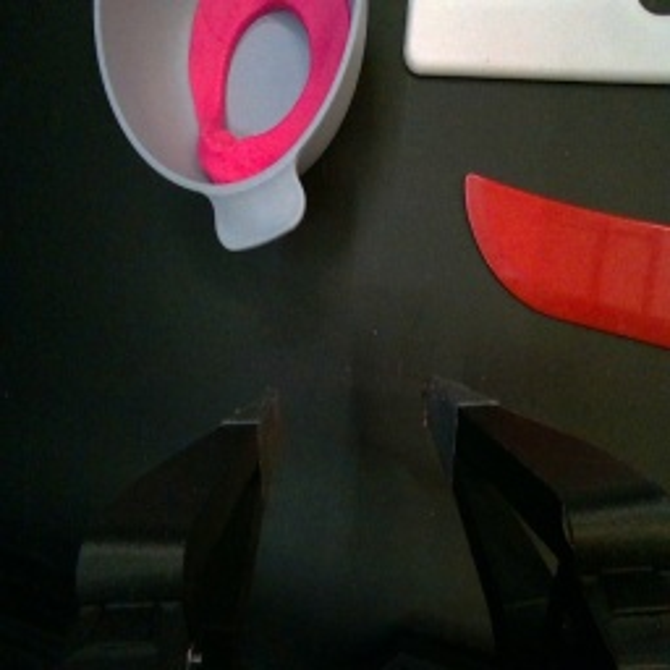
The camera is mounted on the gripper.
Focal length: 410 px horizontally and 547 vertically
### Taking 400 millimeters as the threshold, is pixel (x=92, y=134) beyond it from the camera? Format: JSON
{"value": false}

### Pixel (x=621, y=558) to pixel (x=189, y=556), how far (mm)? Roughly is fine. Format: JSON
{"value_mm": 77}

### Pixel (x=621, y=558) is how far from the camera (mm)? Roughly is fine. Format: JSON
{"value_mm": 72}

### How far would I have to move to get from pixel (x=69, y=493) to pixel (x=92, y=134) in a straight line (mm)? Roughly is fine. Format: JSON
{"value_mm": 173}

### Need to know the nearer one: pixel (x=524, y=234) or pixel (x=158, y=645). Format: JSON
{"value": "pixel (x=158, y=645)"}

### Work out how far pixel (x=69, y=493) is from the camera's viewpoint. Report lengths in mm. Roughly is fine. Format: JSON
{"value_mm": 265}

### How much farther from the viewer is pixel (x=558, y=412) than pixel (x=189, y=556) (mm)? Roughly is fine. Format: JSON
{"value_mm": 127}

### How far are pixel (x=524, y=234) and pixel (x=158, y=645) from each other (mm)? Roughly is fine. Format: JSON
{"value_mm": 193}

